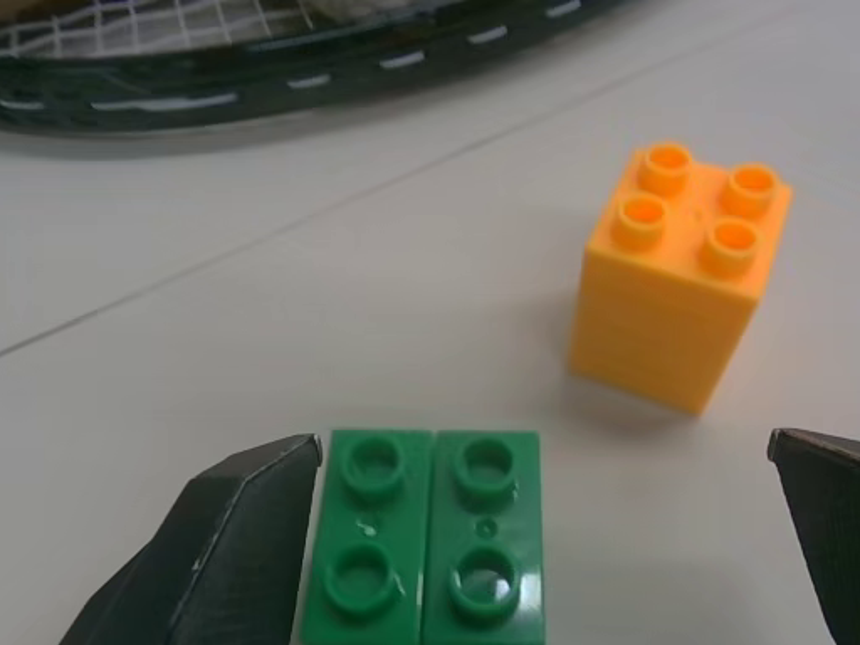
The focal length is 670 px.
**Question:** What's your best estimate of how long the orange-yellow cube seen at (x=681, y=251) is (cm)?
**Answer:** Probably 4.6 cm.

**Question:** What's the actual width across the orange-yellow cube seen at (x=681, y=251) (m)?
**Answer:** I'd say 0.030 m.

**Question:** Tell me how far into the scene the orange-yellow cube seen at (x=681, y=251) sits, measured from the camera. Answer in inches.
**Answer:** About 4.5 in.

